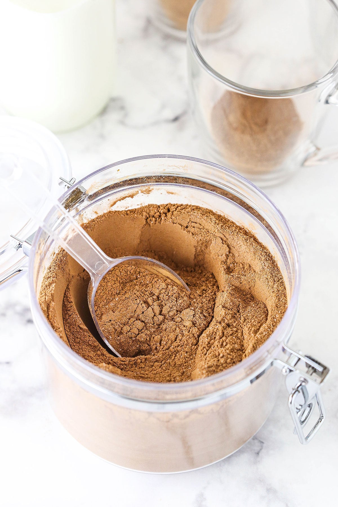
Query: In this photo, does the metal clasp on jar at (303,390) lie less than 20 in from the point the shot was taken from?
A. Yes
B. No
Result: A
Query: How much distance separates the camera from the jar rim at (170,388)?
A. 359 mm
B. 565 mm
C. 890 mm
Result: A
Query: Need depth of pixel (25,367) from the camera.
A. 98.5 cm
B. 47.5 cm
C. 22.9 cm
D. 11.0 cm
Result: B
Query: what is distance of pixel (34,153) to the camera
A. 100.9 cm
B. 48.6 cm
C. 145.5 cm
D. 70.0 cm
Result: B
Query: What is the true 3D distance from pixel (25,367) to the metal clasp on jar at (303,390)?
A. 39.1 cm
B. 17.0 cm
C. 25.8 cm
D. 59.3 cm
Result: B
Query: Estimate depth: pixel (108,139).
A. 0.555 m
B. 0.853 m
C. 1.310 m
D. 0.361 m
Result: A
